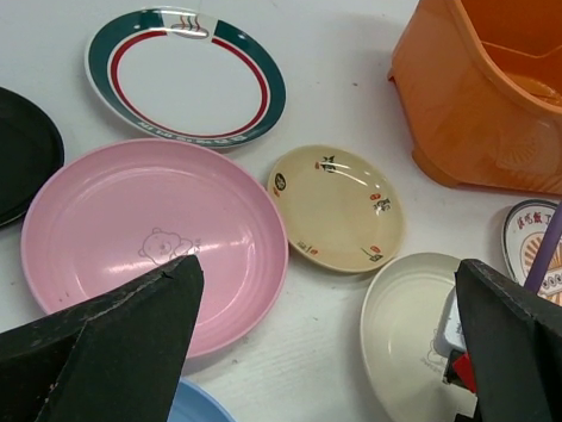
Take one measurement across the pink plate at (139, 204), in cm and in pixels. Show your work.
Real size ≈ 20.0 cm
Edge pixels: (33, 201), (282, 279)
Size in pixels = √((282 - 33)² + (279 - 201)²) = 261 px
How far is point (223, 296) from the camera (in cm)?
39.3
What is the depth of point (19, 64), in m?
0.43
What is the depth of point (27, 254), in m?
0.34
